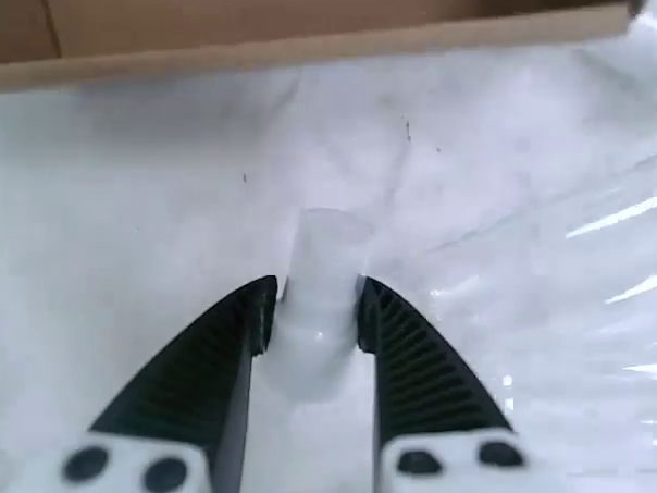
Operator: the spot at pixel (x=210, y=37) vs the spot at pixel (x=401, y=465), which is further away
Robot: spot at pixel (x=210, y=37)
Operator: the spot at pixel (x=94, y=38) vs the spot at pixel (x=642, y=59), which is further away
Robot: spot at pixel (x=94, y=38)
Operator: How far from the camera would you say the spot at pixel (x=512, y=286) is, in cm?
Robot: 16.5
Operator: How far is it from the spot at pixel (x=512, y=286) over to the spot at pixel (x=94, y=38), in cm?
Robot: 16.0
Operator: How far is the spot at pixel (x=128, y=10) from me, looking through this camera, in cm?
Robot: 15.4
